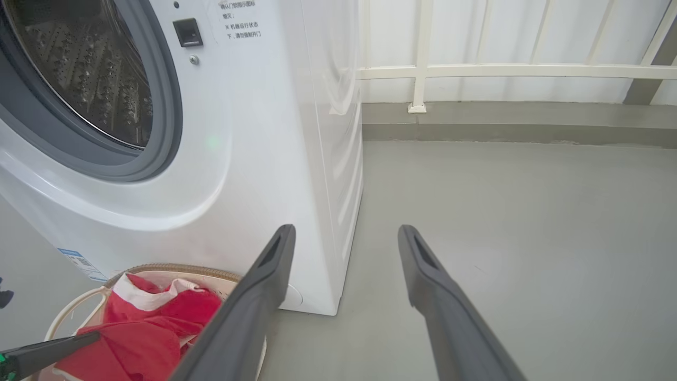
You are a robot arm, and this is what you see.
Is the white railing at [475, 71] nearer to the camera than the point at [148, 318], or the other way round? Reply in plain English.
The point at [148, 318] is nearer the lens.

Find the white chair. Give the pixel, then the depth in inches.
There isn't a white chair in this view.

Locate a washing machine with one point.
[254, 132]

